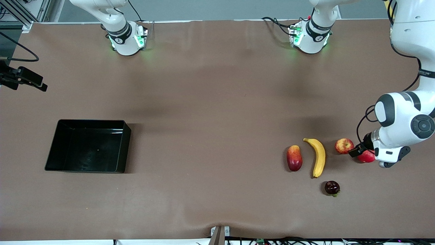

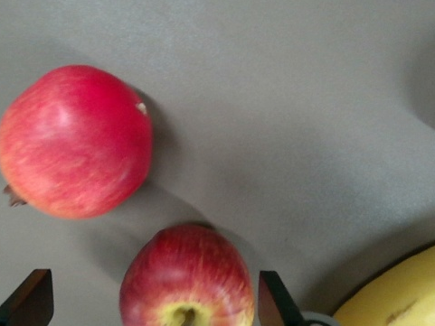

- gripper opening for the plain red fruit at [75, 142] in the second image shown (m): 0.076
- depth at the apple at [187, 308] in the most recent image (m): 0.173
